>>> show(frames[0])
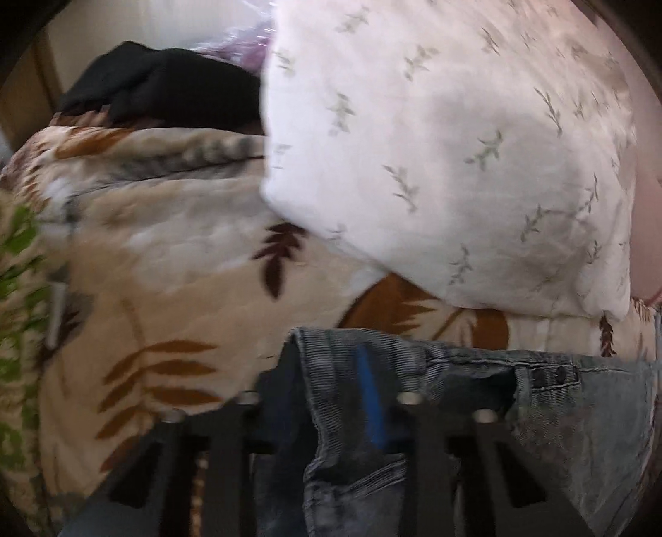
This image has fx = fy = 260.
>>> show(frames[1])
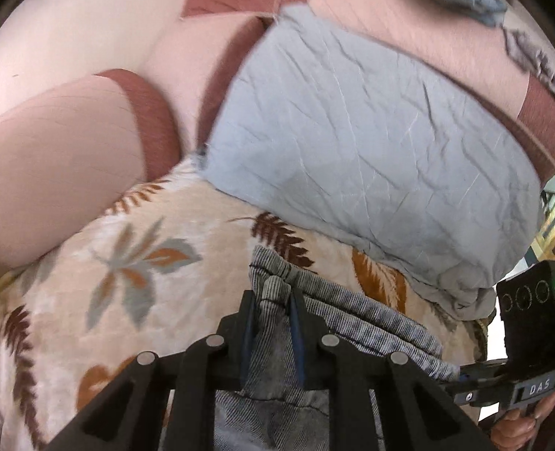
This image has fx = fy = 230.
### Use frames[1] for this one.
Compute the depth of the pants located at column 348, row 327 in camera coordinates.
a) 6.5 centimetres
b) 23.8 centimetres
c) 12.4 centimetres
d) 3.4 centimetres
c

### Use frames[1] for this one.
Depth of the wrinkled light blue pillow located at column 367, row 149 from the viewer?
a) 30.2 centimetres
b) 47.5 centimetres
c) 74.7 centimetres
a

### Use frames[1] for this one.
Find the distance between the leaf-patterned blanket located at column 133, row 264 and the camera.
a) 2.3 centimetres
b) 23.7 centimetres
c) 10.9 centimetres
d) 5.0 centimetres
b

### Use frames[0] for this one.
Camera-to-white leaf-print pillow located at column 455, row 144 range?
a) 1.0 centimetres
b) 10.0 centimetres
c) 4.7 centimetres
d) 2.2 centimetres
b

